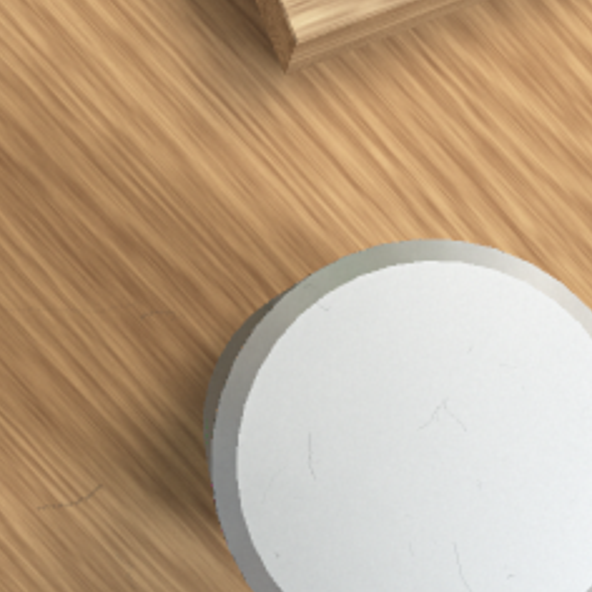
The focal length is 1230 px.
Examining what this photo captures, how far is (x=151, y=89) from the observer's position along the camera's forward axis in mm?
310

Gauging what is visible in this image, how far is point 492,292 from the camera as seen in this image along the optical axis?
0.20m

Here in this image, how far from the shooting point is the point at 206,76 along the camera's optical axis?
0.31 metres

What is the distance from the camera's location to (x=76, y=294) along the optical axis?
1.005 ft

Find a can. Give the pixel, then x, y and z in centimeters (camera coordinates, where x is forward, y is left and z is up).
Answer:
(425,457), at (20.1, -2.1, -2.7)

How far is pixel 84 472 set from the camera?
0.999 ft

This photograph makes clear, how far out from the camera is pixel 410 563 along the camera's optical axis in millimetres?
200

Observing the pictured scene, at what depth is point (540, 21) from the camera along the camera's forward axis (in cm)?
32.0
